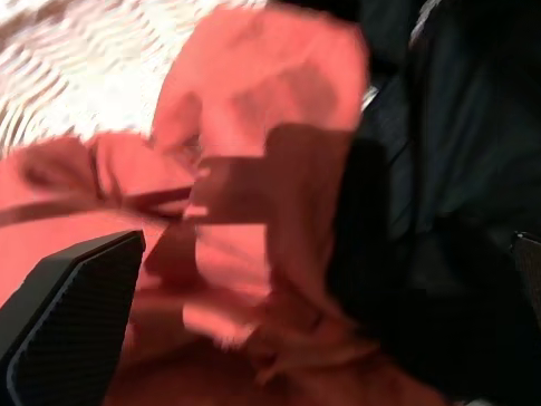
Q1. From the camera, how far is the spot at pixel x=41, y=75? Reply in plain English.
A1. 18.8cm.

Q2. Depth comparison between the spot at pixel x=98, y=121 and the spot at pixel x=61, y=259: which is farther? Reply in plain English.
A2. the spot at pixel x=98, y=121

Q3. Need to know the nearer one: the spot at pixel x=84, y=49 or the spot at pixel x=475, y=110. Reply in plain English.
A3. Looks like the spot at pixel x=475, y=110.

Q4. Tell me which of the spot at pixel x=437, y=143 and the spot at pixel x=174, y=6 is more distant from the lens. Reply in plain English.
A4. The spot at pixel x=174, y=6 is farther.

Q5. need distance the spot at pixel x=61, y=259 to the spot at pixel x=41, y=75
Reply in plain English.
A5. Approximately 13.4cm.

